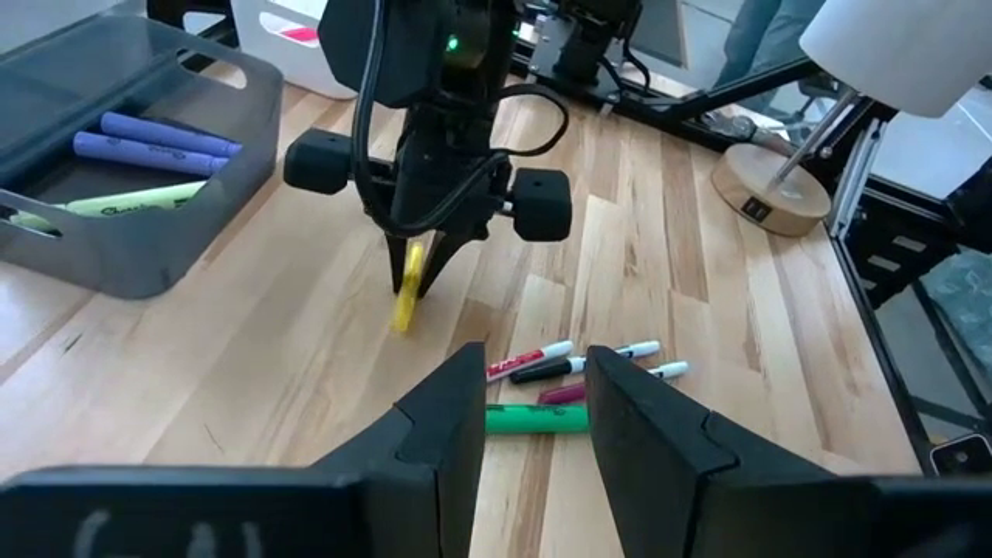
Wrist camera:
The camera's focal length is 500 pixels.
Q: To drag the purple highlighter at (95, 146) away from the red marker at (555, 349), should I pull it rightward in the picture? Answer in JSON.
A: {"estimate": "no"}
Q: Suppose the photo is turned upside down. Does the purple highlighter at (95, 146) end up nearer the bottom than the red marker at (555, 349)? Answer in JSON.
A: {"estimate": "yes"}
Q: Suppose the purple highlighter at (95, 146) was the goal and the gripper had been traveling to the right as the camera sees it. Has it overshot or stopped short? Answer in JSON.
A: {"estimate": "overshot"}
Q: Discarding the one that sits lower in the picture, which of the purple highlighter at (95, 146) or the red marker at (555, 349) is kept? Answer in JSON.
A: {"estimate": "the purple highlighter"}
